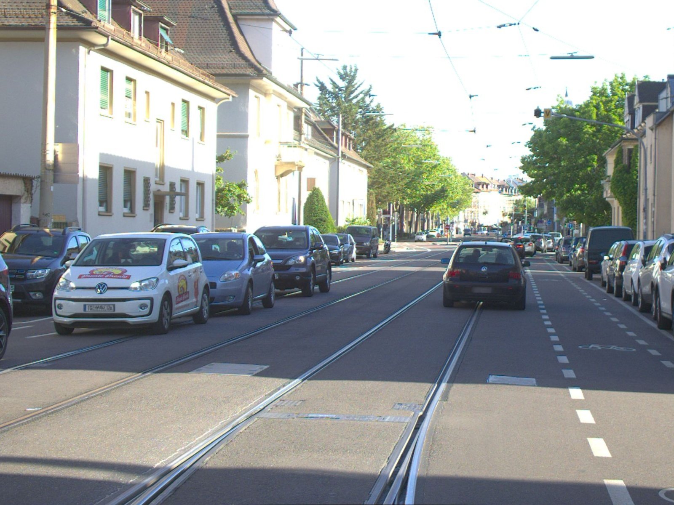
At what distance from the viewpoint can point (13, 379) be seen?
14282 mm

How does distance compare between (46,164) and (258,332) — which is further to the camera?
(46,164)

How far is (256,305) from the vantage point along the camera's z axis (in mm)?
25440

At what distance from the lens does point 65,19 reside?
119ft

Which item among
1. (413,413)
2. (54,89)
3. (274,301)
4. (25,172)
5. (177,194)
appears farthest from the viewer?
(177,194)

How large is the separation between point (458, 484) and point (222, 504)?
158 centimetres

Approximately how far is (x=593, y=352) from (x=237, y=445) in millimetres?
10214

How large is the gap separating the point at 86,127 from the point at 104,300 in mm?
20612

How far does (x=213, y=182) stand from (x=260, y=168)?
955cm

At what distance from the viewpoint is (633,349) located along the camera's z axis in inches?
802

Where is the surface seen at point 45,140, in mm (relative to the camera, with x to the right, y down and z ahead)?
(-8098, -3091, 40210)

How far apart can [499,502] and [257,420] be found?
3827 mm

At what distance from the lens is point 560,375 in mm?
16000

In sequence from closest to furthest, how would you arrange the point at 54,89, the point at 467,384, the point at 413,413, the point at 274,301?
the point at 413,413
the point at 467,384
the point at 274,301
the point at 54,89

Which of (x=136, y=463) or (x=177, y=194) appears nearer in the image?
(x=136, y=463)

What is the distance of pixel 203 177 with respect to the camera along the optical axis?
53.8 metres

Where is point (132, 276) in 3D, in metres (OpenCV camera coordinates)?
(-2.90, 0.34, 20.50)

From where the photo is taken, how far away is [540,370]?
16.6 m

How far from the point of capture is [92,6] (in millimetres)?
42881

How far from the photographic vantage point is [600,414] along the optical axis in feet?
41.8

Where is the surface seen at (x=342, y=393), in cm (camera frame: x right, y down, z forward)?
(5, 134, 1376)

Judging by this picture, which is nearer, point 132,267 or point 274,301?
point 132,267

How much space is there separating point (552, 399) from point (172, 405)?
3.70m
